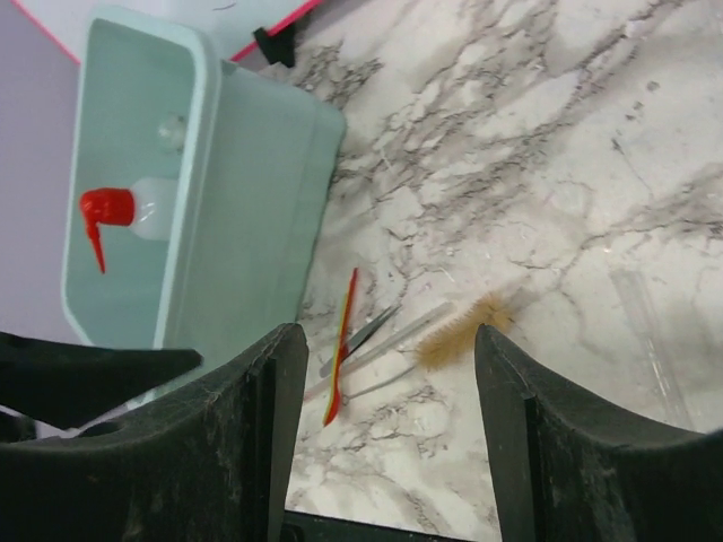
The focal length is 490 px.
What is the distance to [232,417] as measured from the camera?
0.089 m

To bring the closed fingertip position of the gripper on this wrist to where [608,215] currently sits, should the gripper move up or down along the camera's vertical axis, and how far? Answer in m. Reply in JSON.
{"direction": "up", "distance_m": 0.053}

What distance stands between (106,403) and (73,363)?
3.5cm

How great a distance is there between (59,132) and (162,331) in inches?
23.28

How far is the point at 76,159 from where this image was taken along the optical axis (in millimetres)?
461

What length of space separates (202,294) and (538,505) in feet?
1.079

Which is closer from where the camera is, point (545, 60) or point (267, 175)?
point (545, 60)

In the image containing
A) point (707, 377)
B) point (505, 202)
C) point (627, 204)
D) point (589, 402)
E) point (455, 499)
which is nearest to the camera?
point (589, 402)

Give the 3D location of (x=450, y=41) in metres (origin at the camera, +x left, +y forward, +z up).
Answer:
(-0.064, 0.348, 0.166)

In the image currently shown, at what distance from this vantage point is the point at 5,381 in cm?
21.9

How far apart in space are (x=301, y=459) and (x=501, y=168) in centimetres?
34.4

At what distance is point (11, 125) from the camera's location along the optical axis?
745 millimetres

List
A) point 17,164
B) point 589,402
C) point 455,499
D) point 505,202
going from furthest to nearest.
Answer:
point 17,164, point 455,499, point 505,202, point 589,402

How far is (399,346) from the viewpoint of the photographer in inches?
15.56

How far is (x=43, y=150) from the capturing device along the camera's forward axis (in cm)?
76.6

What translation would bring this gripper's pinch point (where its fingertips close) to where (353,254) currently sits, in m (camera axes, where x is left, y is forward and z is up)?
(0.015, 0.279, 0.034)

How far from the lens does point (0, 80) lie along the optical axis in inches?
29.49

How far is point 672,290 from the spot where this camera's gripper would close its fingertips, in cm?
19.4

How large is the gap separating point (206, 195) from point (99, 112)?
0.647 ft

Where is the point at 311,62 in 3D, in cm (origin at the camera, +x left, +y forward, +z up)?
(4.5, 45.3, 19.0)

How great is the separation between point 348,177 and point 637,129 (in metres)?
0.234

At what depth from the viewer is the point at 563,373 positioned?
0.986ft

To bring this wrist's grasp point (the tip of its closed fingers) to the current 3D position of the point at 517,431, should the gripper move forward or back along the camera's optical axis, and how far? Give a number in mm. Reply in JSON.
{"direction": "back", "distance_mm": 61}

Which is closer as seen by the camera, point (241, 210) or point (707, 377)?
point (707, 377)

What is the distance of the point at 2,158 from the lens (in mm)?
729

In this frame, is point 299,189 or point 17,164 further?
point 17,164

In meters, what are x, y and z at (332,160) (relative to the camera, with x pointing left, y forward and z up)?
(0.024, 0.425, 0.095)
